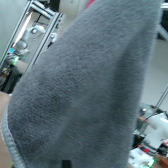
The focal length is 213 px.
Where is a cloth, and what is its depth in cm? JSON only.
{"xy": [87, 94], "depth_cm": 14.8}
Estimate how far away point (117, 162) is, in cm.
16.4
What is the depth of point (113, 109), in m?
0.16
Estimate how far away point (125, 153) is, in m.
0.16
